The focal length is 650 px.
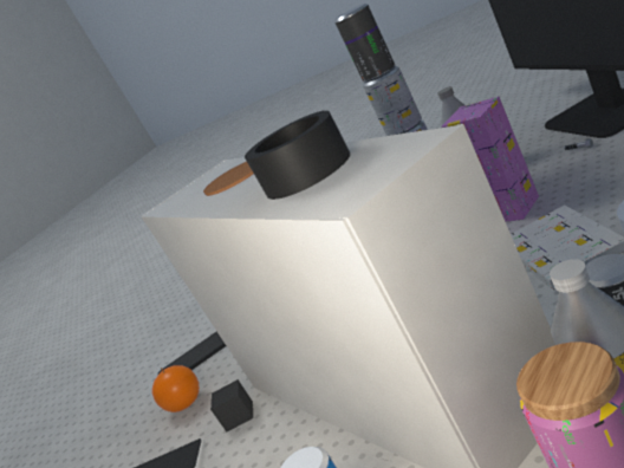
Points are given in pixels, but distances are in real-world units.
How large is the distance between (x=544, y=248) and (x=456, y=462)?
417mm

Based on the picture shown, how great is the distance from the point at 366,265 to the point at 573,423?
0.647 ft

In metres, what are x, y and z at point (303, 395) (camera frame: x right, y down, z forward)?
(-0.012, 0.216, 0.871)

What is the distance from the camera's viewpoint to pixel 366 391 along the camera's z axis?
697 mm

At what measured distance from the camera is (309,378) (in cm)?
81.3

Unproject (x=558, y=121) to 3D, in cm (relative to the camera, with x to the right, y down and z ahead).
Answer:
(51.7, -23.7, 136.4)

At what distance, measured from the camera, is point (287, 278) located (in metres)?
0.672

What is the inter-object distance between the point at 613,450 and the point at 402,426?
24.2cm

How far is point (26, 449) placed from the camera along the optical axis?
1.251m

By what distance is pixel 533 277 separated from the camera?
0.923 meters

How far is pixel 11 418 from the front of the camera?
1.429 m

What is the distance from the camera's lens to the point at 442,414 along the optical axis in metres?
0.594

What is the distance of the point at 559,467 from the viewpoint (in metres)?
0.510

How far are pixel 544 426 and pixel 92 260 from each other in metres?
2.145

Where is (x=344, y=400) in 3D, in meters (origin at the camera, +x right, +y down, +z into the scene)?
(0.038, 0.195, 0.764)

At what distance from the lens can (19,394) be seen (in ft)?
5.054
